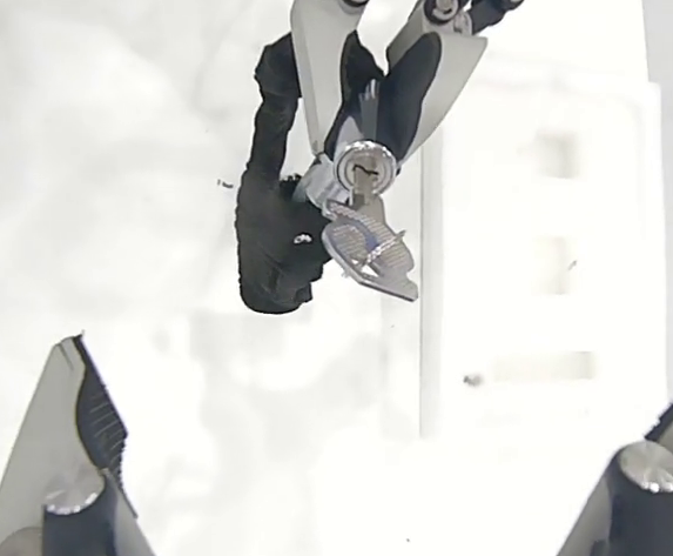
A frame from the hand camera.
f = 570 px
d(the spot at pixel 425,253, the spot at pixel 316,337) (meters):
0.113
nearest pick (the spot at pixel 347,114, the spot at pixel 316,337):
spot at pixel 347,114
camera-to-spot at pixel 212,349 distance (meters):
0.429
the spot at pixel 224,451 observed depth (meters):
0.424
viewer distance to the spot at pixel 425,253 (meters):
0.459
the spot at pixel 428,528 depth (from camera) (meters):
0.446
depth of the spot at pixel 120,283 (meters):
0.421
